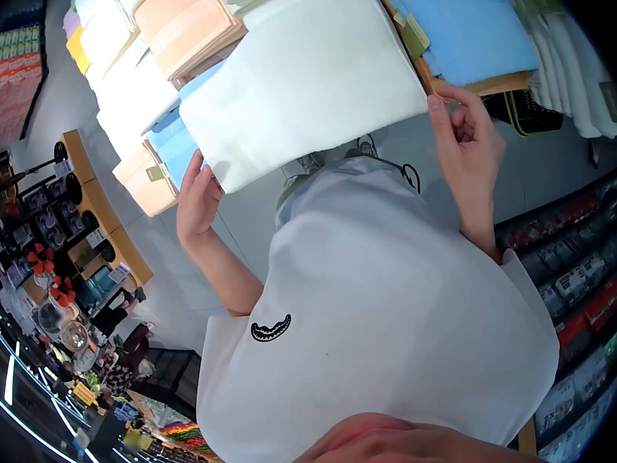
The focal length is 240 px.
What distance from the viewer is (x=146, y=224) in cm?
186.6

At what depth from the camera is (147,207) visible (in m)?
0.550

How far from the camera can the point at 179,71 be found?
27.3 cm

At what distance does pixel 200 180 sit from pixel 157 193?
0.328 m

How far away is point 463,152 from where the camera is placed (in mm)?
196

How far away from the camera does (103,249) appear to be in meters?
1.940

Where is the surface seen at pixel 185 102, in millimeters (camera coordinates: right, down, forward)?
(-185, -205, 293)

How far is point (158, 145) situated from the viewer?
44.9cm

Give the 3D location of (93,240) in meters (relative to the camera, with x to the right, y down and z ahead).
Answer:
(-2.025, 0.061, 1.554)

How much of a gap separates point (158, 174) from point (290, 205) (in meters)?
0.346

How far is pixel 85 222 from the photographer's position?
5.170 ft

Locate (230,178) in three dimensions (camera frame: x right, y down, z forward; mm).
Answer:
(-115, -80, 333)

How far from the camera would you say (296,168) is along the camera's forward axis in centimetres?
141.7

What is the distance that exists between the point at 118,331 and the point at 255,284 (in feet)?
10.734

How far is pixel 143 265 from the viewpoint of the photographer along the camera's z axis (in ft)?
6.867
